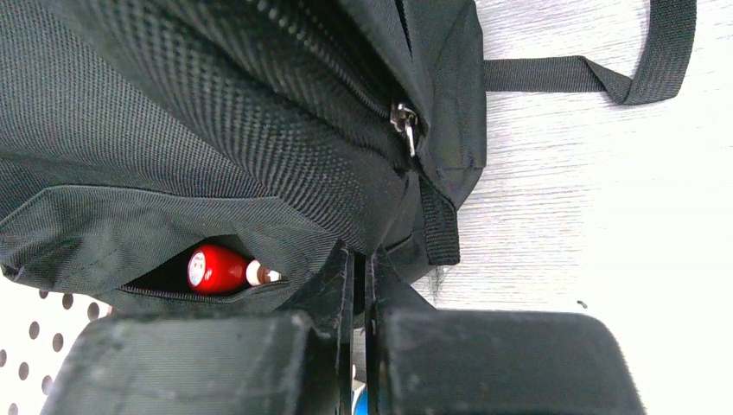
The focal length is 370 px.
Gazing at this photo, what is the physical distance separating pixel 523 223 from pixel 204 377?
263 mm

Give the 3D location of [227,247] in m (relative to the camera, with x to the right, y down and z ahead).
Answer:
(-0.104, 0.029, 0.276)

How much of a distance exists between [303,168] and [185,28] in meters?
0.04

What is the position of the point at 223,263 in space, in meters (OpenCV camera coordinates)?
(-0.104, 0.039, 0.267)

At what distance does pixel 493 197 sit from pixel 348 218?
0.20 metres

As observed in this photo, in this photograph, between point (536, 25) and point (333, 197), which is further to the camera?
point (536, 25)

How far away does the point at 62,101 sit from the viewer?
0.14 m

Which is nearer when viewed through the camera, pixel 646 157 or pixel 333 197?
pixel 333 197

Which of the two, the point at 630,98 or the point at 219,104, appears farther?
the point at 630,98

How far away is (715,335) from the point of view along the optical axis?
0.22m

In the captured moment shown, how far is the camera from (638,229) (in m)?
0.24

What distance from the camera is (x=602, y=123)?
25.2 cm

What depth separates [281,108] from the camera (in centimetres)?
7.1

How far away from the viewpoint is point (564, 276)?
250 millimetres

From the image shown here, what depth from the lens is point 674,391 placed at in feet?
0.72

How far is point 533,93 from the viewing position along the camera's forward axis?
10.66 inches

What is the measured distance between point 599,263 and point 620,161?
6.9 centimetres
